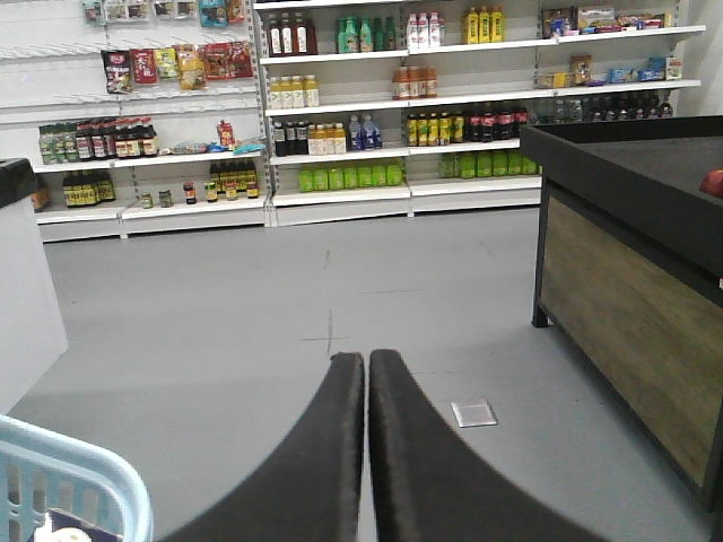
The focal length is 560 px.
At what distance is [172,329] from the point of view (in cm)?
233.1

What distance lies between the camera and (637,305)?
4.535 ft

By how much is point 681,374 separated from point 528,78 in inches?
115.54

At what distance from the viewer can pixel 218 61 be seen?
11.875 ft

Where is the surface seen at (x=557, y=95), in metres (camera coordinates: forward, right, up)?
(3.525, 1.245, 0.998)

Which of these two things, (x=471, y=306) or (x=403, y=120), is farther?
(x=403, y=120)

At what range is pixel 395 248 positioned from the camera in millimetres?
3070

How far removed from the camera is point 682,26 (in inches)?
142.42

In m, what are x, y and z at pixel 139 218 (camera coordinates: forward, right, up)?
(3.554, -1.388, 0.225)

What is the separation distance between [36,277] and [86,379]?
29.26 inches

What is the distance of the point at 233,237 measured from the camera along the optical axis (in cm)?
344.9

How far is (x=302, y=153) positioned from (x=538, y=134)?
212.0 centimetres

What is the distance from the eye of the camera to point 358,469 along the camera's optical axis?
0.078 meters

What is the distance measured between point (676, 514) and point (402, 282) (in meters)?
1.519

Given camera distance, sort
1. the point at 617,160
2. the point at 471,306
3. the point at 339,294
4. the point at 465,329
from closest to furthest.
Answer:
the point at 617,160 → the point at 465,329 → the point at 471,306 → the point at 339,294

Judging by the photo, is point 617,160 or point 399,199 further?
point 399,199

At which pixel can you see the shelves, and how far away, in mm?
(372, 113), 3742 mm

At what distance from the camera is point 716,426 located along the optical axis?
1.119 m
